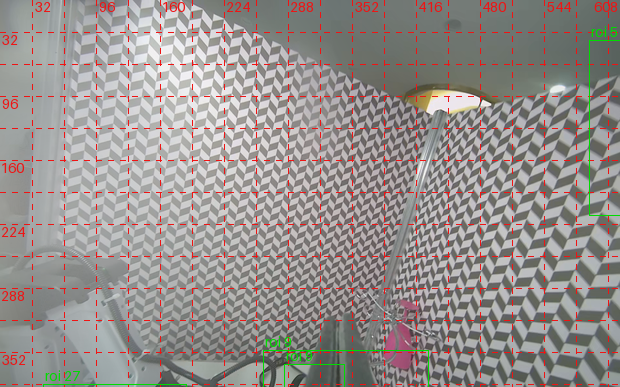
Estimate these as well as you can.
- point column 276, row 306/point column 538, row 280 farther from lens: point column 276, row 306
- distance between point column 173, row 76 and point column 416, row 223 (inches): 32
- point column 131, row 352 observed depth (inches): 14
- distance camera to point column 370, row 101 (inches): 27
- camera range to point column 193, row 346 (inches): 27
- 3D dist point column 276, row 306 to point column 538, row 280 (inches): 26
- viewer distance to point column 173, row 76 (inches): 23
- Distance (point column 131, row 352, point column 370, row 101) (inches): 30
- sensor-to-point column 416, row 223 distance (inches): 28
